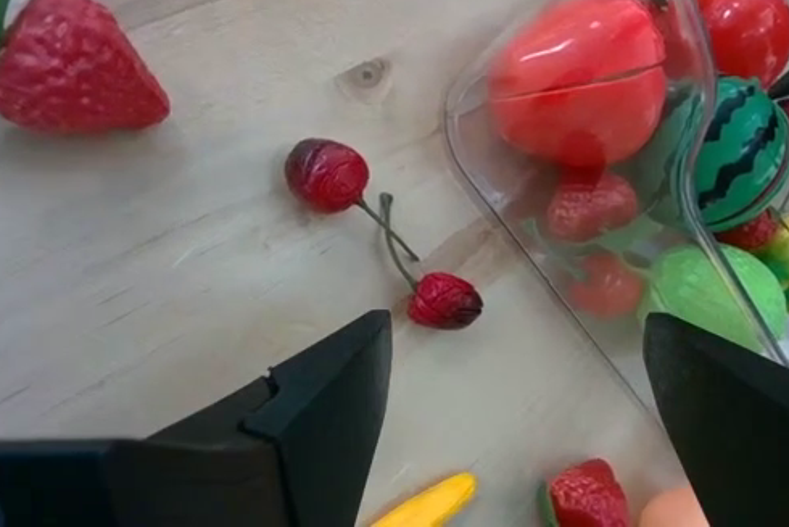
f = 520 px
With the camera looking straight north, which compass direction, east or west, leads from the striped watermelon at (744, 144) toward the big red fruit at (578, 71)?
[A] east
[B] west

[B] west

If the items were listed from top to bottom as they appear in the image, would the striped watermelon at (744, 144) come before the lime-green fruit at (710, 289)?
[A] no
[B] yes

[B] yes

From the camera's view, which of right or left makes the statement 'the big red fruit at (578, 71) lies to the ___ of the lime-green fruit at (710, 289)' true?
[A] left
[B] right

[A] left

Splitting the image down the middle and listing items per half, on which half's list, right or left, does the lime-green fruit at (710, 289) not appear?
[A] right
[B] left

[B] left

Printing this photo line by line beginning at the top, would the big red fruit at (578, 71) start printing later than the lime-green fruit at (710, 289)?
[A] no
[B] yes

[A] no

